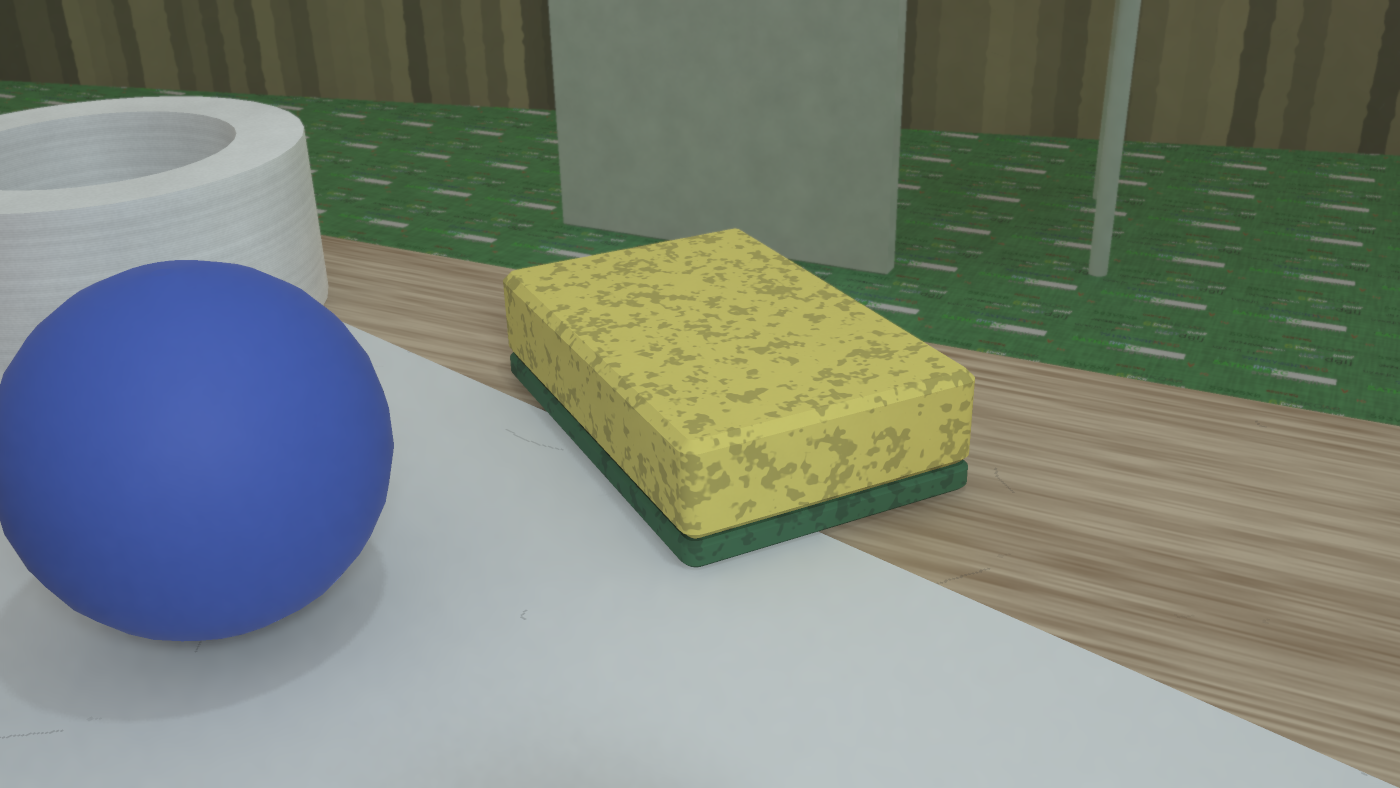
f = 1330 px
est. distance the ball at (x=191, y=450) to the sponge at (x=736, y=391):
0.105 m.
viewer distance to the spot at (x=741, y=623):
0.242 m.
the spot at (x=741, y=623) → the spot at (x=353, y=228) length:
2.187 m.
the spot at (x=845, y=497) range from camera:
0.269 m.
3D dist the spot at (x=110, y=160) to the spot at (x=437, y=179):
2.216 m.
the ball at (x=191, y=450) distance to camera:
0.204 m.
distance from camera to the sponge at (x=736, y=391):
0.265 m.
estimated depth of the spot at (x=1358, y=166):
2.520 m.
